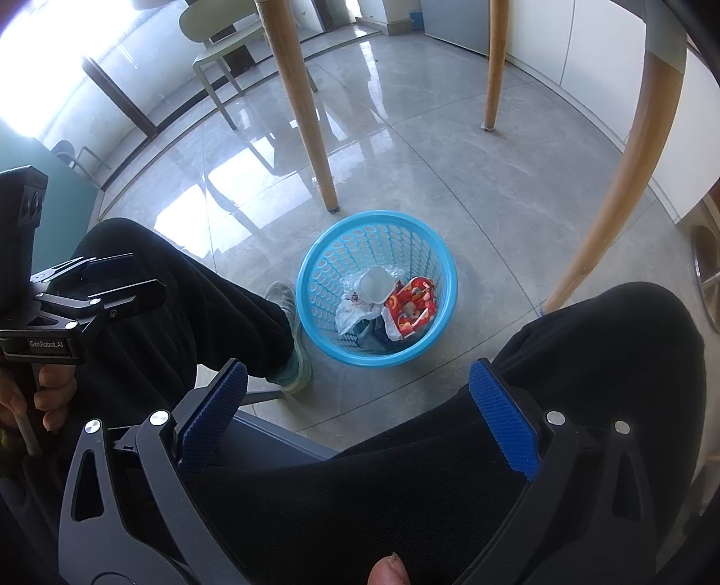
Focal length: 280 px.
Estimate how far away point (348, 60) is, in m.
1.26
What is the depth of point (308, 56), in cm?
138.6
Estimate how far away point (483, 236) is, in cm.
74.6
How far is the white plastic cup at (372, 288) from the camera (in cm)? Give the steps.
True span ≈ 8.3 cm
Opposite edges: (363, 300), (387, 270)
Span in pixels = √((387 - 363)² + (300 - 270)²) = 38 px
Depth = focal length × true span / span in pixels = 280 × 8.3 / 38 = 61.2 cm
